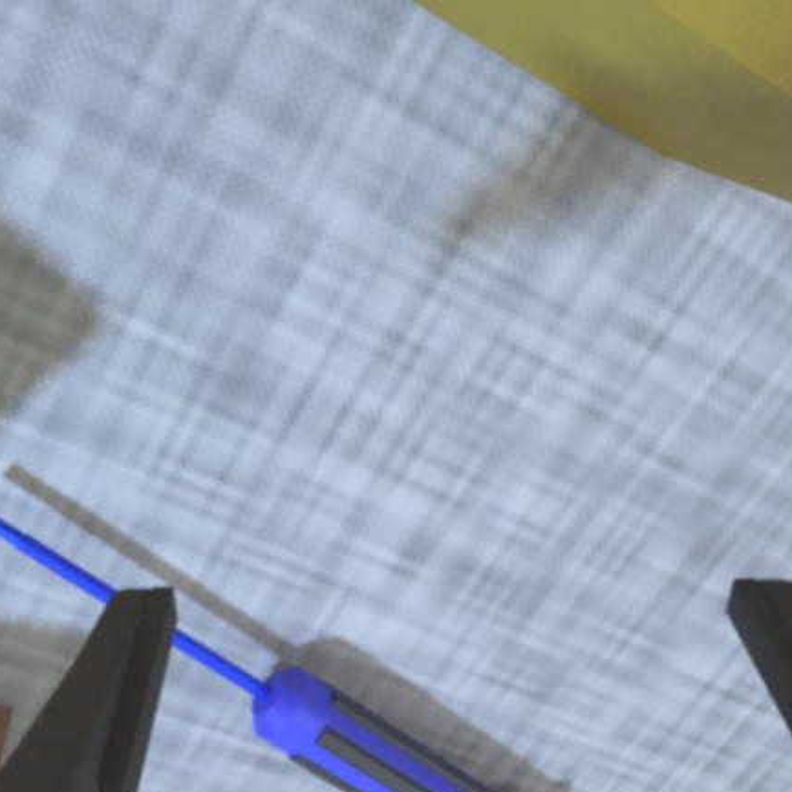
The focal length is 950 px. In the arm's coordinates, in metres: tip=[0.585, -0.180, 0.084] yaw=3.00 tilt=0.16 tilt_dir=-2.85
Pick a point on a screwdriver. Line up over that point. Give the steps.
Screwdriver: pixel (342, 743)
Spot straight below the gripper: (357, 371)
Gap right in the picture ≈ -0.006 m
Gap up in the picture ≈ -0.067 m
Picture right, in the arm's axes = (cos(yaw), sin(yaw)) = (cos(3.00), sin(3.00)) = (-0.990, 0.141)
Picture up, in the arm's axes = (-sin(yaw), cos(yaw)) = (-0.141, -0.990)
Move = gap right * picture right + gap up * picture up = -0.006 * (-0.990, 0.141) + (-0.067) * (-0.141, -0.990) = (0.015, 0.065) m
Target = tip + move = (0.585, -0.180) + (0.015, 0.065) = (0.600, -0.115) m
Length of the move = sqrt(0.015^2 + 0.065^2) = 0.067 m
Already lined up (within 0.02 m)? 0.067 >= 0.02, so no
